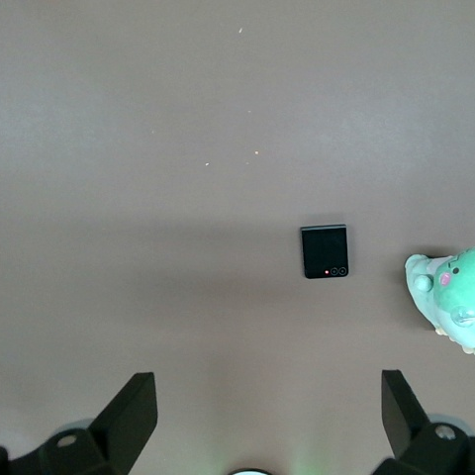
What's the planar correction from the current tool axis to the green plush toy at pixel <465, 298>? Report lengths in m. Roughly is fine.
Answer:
0.21 meters to the right, 0.04 meters down
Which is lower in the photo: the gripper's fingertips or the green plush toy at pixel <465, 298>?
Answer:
the gripper's fingertips
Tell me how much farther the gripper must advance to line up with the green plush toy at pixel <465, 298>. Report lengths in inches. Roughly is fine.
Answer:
about 11 inches
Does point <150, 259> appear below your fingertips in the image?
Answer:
no
